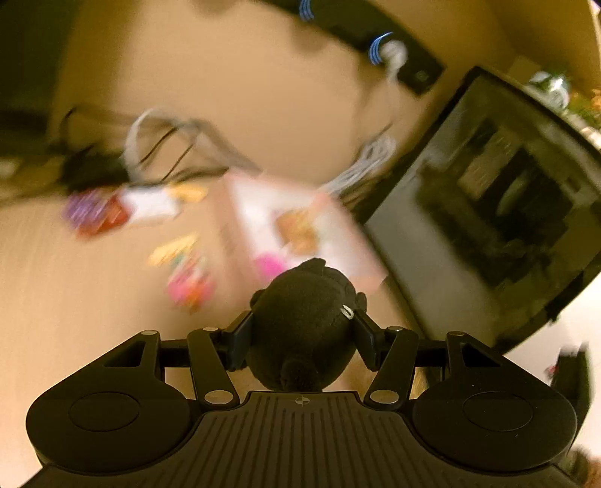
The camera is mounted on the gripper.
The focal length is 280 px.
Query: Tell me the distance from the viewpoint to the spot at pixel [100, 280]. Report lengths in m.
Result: It's about 0.243 metres away.
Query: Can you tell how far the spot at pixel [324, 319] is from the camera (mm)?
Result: Depth: 124 millimetres.
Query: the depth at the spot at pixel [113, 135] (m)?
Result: Roughly 0.332 metres.
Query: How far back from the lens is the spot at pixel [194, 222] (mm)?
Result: Roughly 376 millimetres from the viewpoint.
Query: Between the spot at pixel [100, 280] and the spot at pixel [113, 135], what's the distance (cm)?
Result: Somewhere around 23.5 centimetres.
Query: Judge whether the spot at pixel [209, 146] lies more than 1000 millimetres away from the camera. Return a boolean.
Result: false
